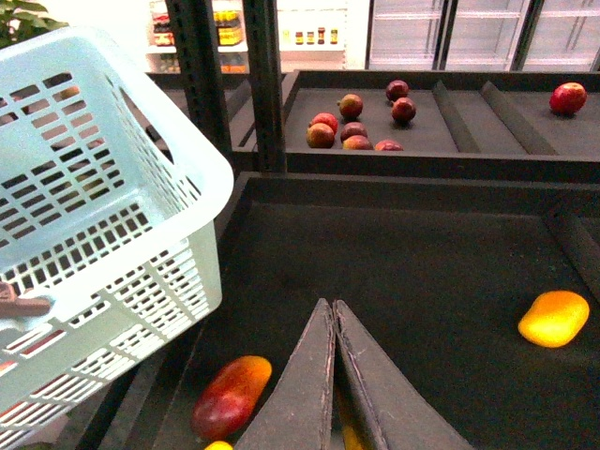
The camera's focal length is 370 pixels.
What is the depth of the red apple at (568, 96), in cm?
115.6
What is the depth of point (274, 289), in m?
0.66
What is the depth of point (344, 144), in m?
1.02
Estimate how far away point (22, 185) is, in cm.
38.3
